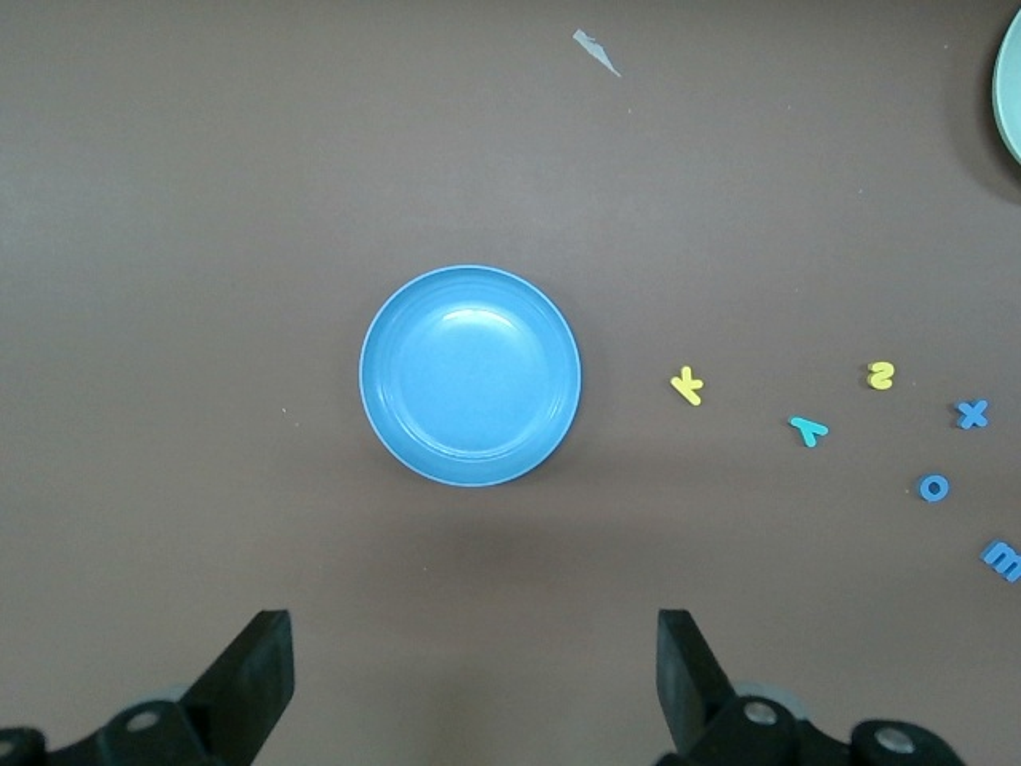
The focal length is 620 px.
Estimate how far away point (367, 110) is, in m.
0.549
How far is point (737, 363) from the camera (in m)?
0.559
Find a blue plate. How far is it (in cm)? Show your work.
Location: (469, 374)
Endpoints: (469, 265), (469, 485)
Size in the image = 485 - 265 = 220 px
Actual size ≈ 19.7 cm
Depth = focal length · actual size / size in the image = 620 · 19.7 / 220 = 55.5 cm
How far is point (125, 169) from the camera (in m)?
0.566
